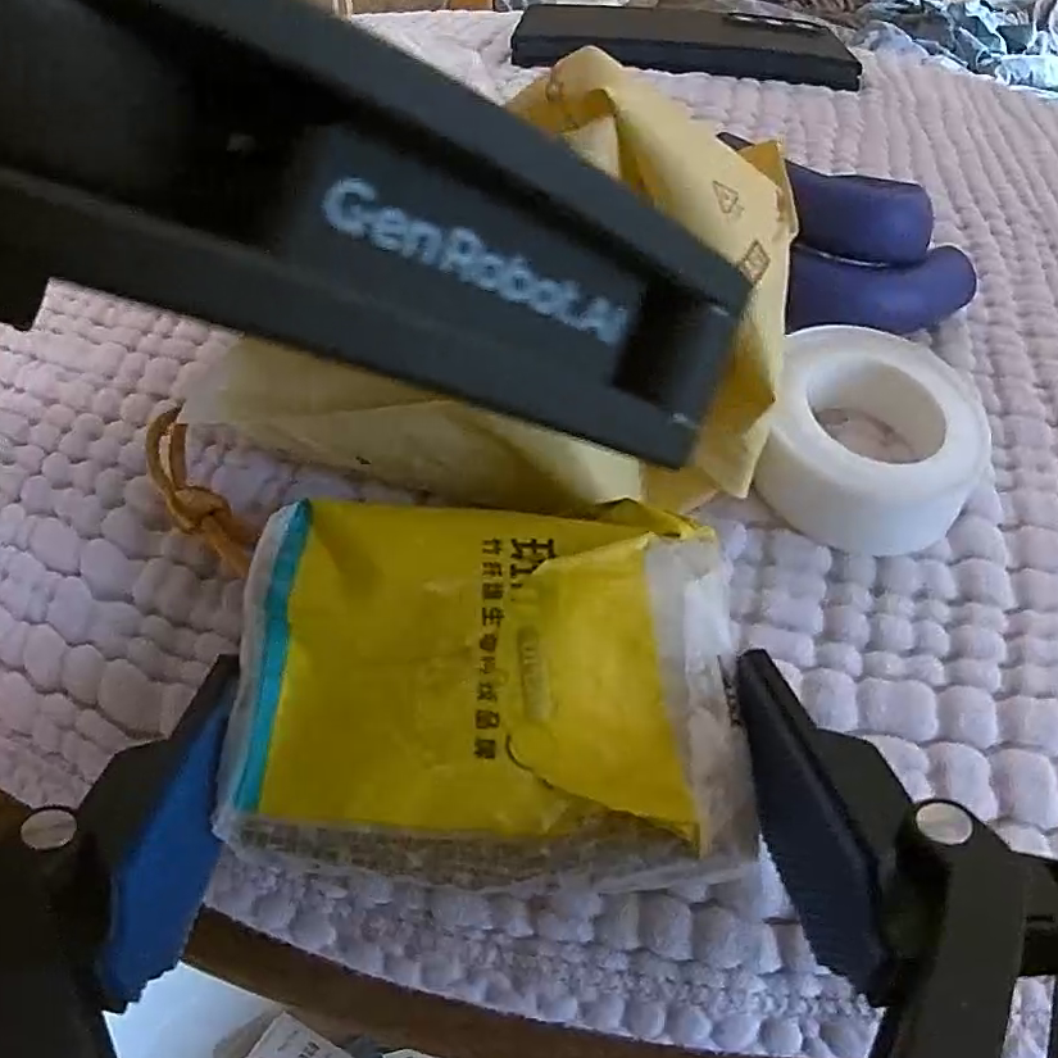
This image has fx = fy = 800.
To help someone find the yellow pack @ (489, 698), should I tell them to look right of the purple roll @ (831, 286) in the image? no
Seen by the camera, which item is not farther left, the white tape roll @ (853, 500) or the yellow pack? the white tape roll
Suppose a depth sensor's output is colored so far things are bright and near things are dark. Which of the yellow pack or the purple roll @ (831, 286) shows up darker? the yellow pack
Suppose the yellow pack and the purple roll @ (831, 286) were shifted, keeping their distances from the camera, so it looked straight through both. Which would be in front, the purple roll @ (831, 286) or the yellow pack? the yellow pack
